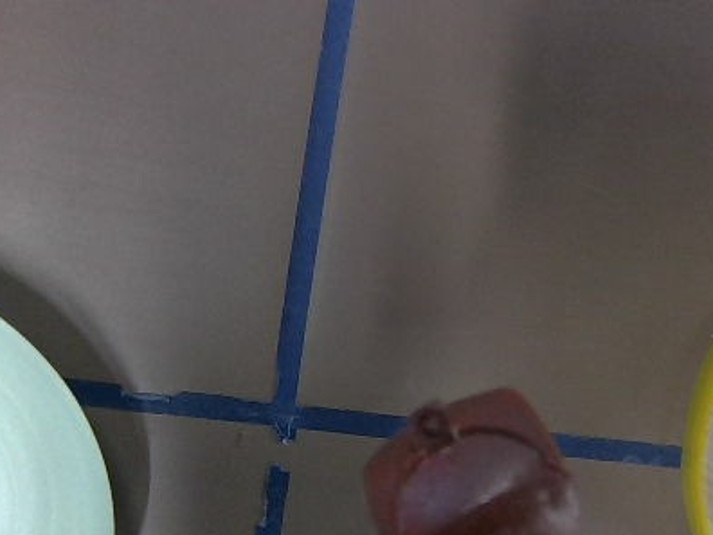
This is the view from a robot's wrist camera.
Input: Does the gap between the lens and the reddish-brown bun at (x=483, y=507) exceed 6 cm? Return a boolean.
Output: True
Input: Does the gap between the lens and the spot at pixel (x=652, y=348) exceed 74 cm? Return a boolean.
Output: False
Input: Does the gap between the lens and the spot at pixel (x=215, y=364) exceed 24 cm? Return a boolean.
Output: True
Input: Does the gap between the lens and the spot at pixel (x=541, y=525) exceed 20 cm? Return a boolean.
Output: False
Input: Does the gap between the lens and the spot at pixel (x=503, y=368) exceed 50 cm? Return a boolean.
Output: False
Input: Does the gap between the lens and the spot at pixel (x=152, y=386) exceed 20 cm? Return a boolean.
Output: True
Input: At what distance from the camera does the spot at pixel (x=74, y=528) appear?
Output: 31.6 cm.
